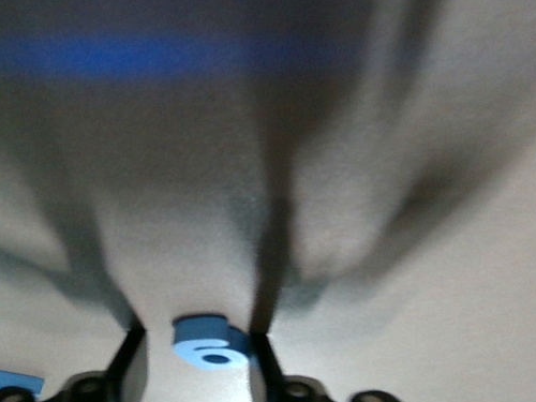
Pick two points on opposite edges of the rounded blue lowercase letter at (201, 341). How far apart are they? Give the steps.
Actual size ≈ 2.7 cm
Edge pixels: (173, 341), (248, 341)
Size in pixels = 248 - 173 = 75 px
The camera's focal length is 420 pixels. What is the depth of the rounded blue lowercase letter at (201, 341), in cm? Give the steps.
Depth = focal length * actual size / size in pixels = 420 * 2.7 / 75 = 15.1 cm
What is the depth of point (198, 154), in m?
0.079
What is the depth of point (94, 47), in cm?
6.1
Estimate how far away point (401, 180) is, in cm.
8.2
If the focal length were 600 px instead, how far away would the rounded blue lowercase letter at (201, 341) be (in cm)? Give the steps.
Depth = focal length * actual size / size in pixels = 600 * 2.7 / 75 = 21.6 cm
